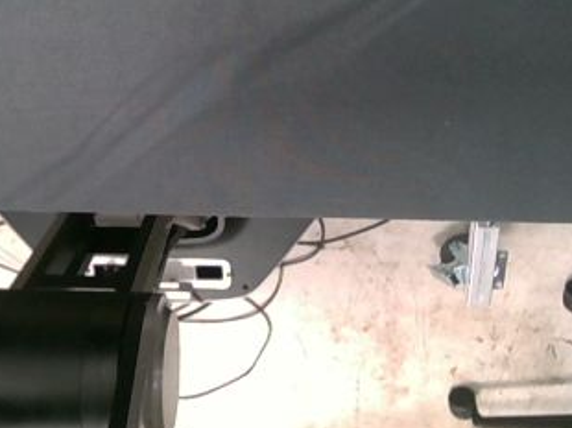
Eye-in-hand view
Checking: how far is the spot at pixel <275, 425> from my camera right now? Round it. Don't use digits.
One hundred ninety-three centimetres.
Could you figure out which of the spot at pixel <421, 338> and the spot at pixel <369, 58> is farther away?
The spot at pixel <421, 338>.
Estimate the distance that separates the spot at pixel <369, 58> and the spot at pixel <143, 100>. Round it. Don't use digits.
Seven centimetres.
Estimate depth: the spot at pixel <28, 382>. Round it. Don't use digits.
Fifty-one centimetres.
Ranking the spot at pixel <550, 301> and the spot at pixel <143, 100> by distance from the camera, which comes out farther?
The spot at pixel <550, 301>.
